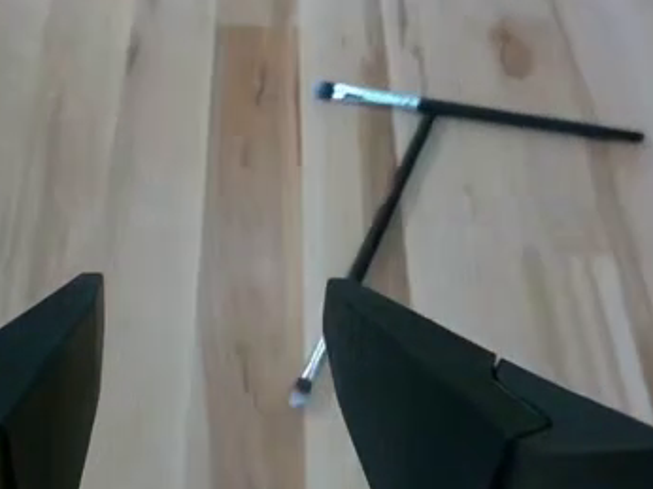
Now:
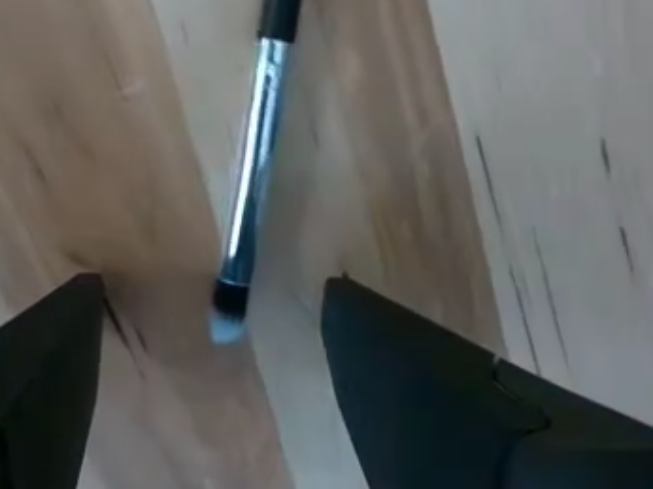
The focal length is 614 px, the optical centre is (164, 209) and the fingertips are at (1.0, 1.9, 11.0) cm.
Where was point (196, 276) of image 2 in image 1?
[291, 374]
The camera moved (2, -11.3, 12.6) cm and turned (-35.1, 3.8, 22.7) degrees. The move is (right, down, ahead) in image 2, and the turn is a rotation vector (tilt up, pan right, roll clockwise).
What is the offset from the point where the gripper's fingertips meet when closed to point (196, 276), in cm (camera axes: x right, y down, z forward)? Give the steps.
Match in image 1: (291, 374)
Lens distortion: small
Without the rotation = (291, 374) rotated by (35.1, -3.8, -22.7) degrees = (232, -63)
Shift in y = -63 − 276 = -339 px
Pixels from centre = -63 − 209 = -272 px
Depth = (focal length × move down − pixels from centre × move ahead) / shift = (614 × (-11.3) − (-272) × 12.6) / (-339) = (-6938.2 − (-3427.2)) / (-339) = -3511 / (-339) = 10.4 cm
Right of the camera = (x − centre x) × depth / focal length = (196 − 164) × 10.4 / 614 = 0.5 cm
Down from the camera = (y − centre y) × depth / focal length = (276 − 209) × 10.4 / 614 = 1.1 cm
Offset = (right, down, depth) − fingertips = (0.5, 1.1, 10.4) − (1.0, 1.9, 11.0) = (-0.5, -0.8, -0.6) cm
Between the fingers? yes
